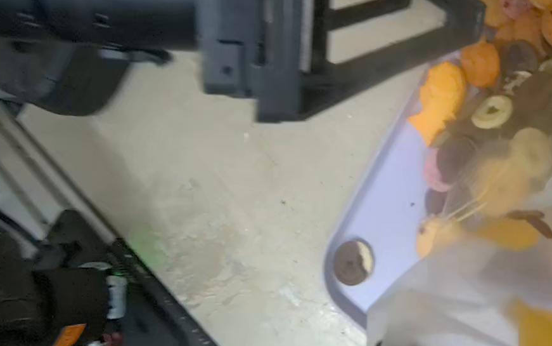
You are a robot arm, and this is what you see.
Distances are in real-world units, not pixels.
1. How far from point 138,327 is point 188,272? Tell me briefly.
The distance from point 188,272 to point 138,327 is 2.3 inches.
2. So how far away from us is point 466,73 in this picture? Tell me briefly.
The camera sees point 466,73 at a depth of 11.7 inches.
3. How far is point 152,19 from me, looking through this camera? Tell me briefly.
Judging by eye, point 152,19 is 6.7 inches from the camera.
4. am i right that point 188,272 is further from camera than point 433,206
Yep
